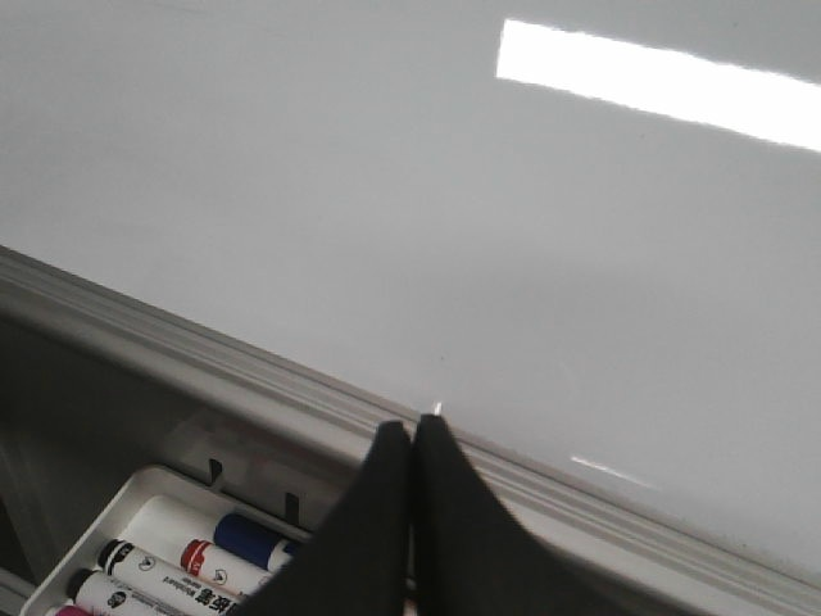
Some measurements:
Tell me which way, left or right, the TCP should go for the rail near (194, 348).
left
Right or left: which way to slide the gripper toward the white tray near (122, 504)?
left
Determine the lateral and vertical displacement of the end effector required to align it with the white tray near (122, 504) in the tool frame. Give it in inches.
5.2 in to the left; 4.7 in down
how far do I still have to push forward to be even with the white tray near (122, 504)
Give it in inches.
5.5 in
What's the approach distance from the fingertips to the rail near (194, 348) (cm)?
7.9 cm
